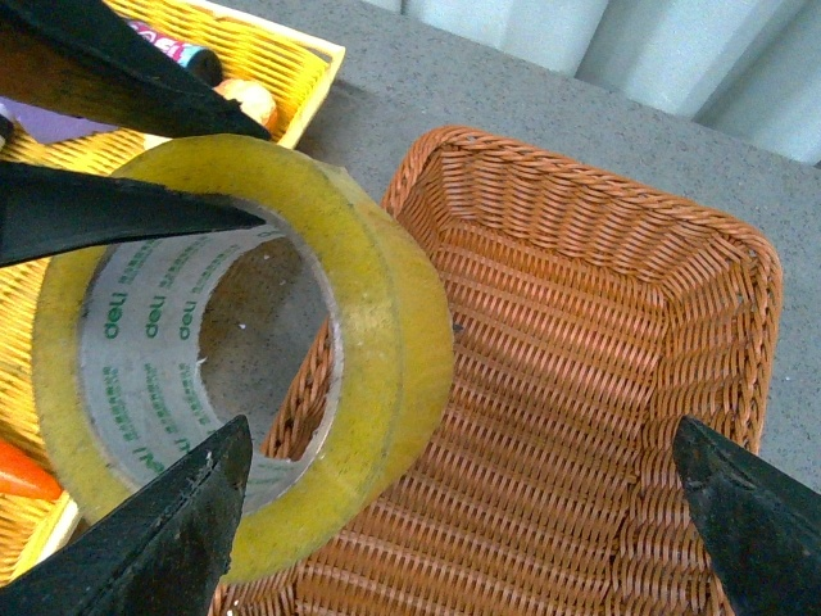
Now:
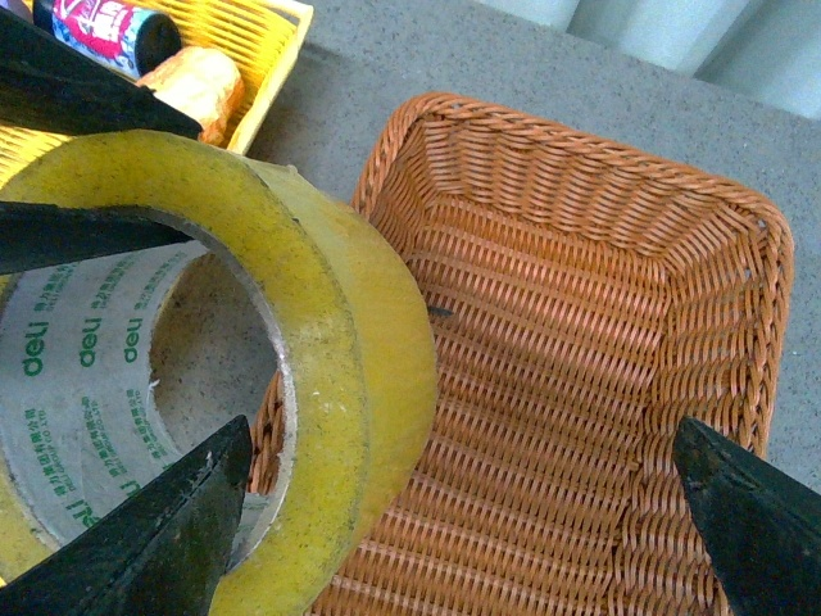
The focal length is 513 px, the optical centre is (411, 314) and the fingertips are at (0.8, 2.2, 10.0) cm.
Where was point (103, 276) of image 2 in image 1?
[173, 259]
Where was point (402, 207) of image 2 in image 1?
[419, 228]
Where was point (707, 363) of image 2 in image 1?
[702, 382]
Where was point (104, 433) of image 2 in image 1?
[161, 396]
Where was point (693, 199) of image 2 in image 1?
[689, 229]
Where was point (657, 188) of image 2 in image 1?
[656, 218]
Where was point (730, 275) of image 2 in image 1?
[724, 300]
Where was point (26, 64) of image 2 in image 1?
[157, 77]
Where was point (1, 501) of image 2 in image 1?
[82, 440]
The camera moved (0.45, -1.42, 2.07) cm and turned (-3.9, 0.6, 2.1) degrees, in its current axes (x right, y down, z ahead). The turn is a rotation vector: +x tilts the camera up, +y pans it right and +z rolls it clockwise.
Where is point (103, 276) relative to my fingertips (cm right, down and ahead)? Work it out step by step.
Same point in image 1: (173, 259)
Lens distortion: small
With the camera's turn undone = (173, 259) rotated by (3.9, -0.6, -2.1) degrees = (162, 232)
Shift in x = 162 − 103 = 59 px
Pixels from centre = 162 − 411 = -249 px
Depth = (focal length × move right − pixels from centre × move ahead) / shift = (513 × 0.45 − (-249) × 2.07) / 59 = (230.85 − (-515.43)) / 59 = 746.28 / 59 = 12.6 cm
Right of the camera = (x − centre x) × depth / focal length = (103 − 411) × 12.6 / 513 = -7.6 cm
Down from the camera = (y − centre y) × depth / focal length = (276 − 314) × 12.6 / 513 = -0.9 cm
Offset = (right, down, depth) − fingertips = (-7.6, -0.9, 12.6) − (0.8, 2.2, 10.0) = (-8.4, -3.1, 2.6) cm
If I closed now, would that point be between the fingertips? no
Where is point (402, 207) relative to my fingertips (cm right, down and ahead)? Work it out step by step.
Same point in image 1: (419, 228)
Lens distortion: small
With the camera's turn undone = (419, 228) rotated by (3.9, -0.6, -2.1) degrees = (410, 192)
Shift in y = 192 − 207 = -15 px
Pixels from centre = 192 − 314 = -122 px
Depth = (focal length × move down − pixels from centre × move ahead) / shift = (513 × (-1.42) − (-122) × 2.07) / (-15) = (-728.46 − (-252.54)) / (-15) = -475.92 / (-15) = 31.7 cm
Right of the camera = (x − centre x) × depth / focal length = (402 − 411) × 31.7 / 513 = -0.6 cm
Down from the camera = (y − centre y) × depth / focal length = (207 − 314) × 31.7 / 513 = -6.6 cm
Offset = (right, down, depth) − fingertips = (-0.6, -6.6, 31.7) − (0.8, 2.2, 10.0) = (-1.4, -8.8, 21.7) cm
If I closed now, would that point be between the fingertips? no
